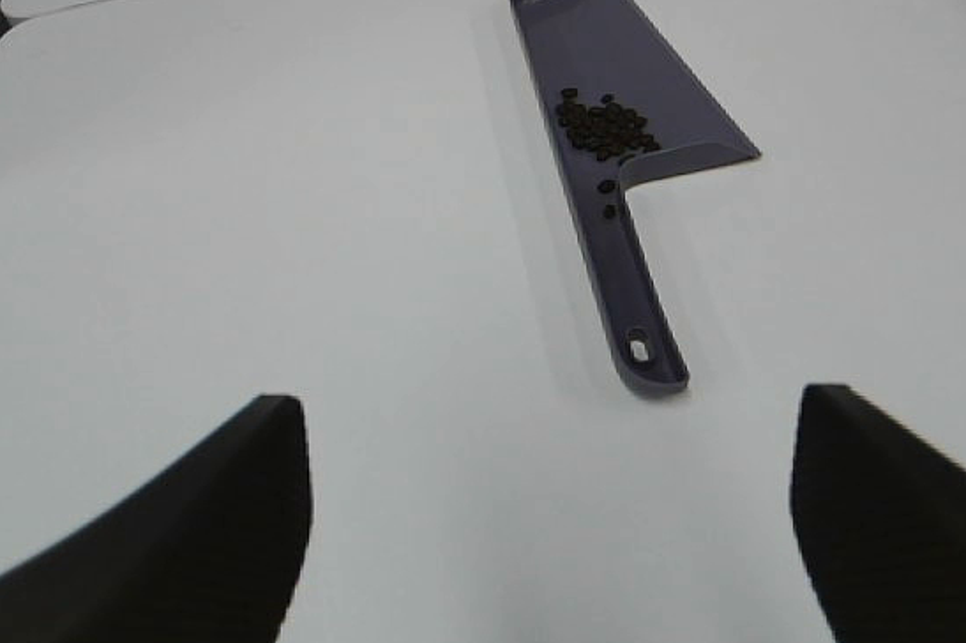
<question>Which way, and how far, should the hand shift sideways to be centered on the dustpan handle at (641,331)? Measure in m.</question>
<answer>0.049 m right</answer>
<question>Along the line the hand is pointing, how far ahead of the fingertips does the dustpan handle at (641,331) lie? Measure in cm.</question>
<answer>26.3 cm</answer>
